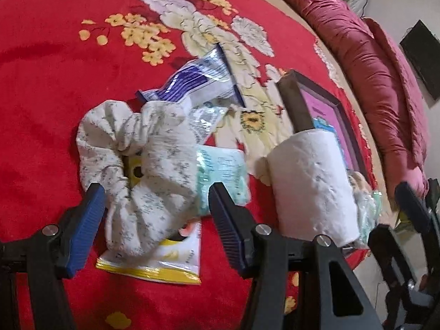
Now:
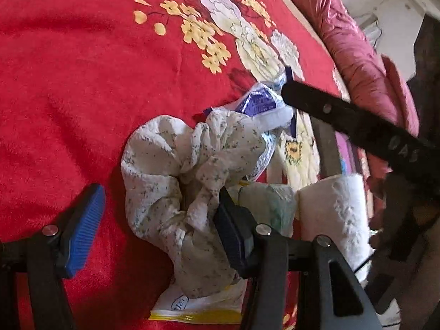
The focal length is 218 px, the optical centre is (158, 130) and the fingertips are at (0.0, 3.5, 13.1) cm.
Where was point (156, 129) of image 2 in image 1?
[102, 113]
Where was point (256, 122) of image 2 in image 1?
[187, 100]
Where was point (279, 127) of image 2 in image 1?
[219, 98]
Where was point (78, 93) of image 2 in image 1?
[41, 98]
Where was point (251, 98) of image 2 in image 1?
[179, 77]
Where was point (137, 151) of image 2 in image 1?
[88, 131]
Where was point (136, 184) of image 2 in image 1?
[90, 155]
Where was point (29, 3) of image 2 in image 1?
[1, 41]
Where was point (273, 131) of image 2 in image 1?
[216, 103]
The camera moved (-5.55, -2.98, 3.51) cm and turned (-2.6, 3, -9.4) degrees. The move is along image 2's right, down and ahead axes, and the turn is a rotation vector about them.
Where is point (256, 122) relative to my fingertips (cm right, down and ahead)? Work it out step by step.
In image 1: (187, 100)
Lens distortion: too large to triangulate
Depth ≈ 16.7 cm
Right of the camera ≈ 8.1 cm
Down from the camera ≈ -0.6 cm
Offset = (right, down, depth) − fingertips = (8.1, -0.6, 16.7) − (0.0, 3.5, 13.1) = (8.1, -4.1, 3.6) cm
Would closing now pinch that exact spot? no
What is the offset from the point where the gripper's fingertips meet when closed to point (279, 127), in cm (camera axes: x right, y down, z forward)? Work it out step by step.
In image 1: (219, 98)
Lens distortion: too large to triangulate
Depth ≈ 17.9 cm
Right of the camera ≈ 11.2 cm
Down from the camera ≈ -0.2 cm
Offset = (right, down, depth) − fingertips = (11.2, -0.2, 17.9) − (0.0, 3.5, 13.1) = (11.2, -3.7, 4.8) cm
Would closing now pinch that exact spot? no
